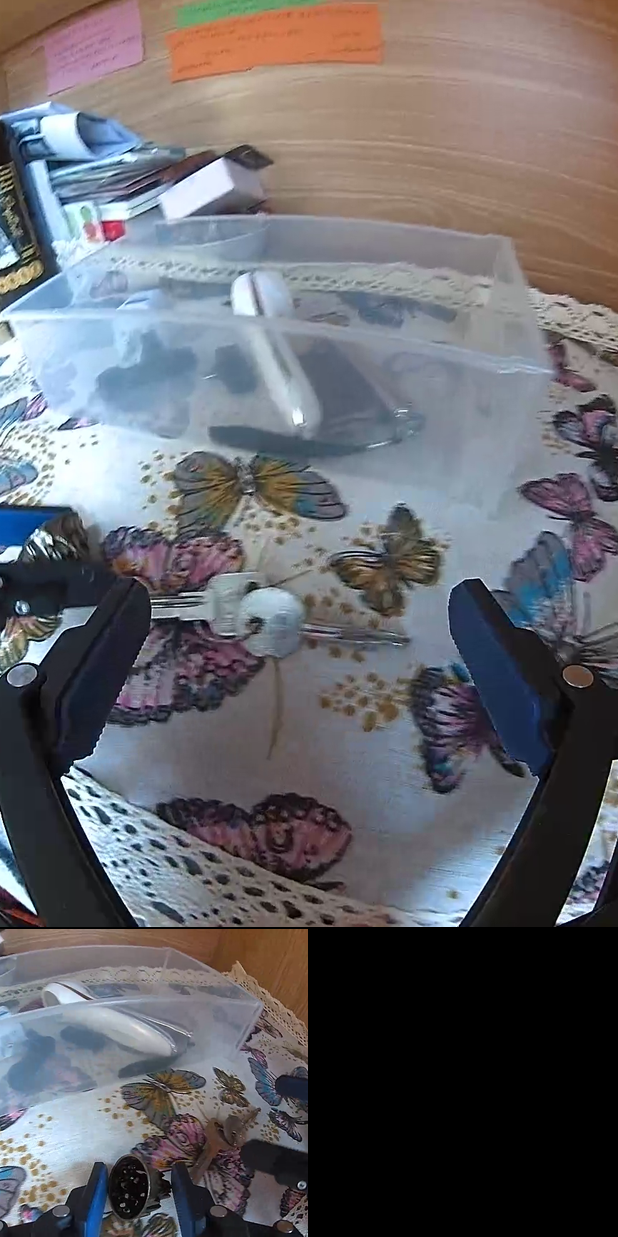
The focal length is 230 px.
### i need the depth for point (164,952)
Report lengths in metres. A rough figure will do.
0.27 metres

### What's the camera depth reading for point (78,1193)? Report lengths in metres. A rough figure will do.
0.08 metres

### I'm trying to tell which is farther from the camera, the butterfly-print cloth @ (52,1131) or the small oval metal container @ (129,1191).
The butterfly-print cloth

### How far back from the lens is point (31,1135)? Report lengths in metres. A rough figure will do.
0.12 metres

### Do you think point (274,1076) or point (113,1189) is closer to the camera?
Point (113,1189)

### I'd like the distance from the camera to point (32,1015). Report lengths in metres. A rough figure will do.
0.09 metres

### i need the depth for point (78,1015)
Report lengths in metres. A rough figure will do.
0.11 metres

### How far do you reckon point (78,1015) is from the small oval metal container @ (129,1191)? Report lengths in metres. A rough figure will do.
0.10 metres

